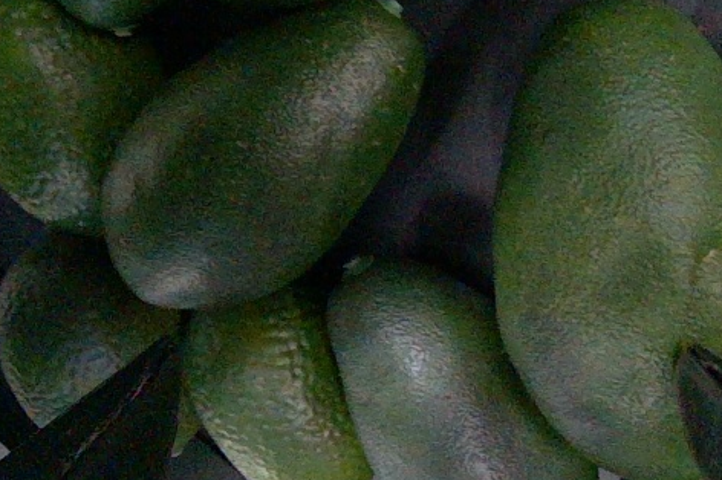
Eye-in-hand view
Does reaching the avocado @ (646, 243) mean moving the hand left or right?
Right.
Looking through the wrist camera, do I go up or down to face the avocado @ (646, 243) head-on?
Up.
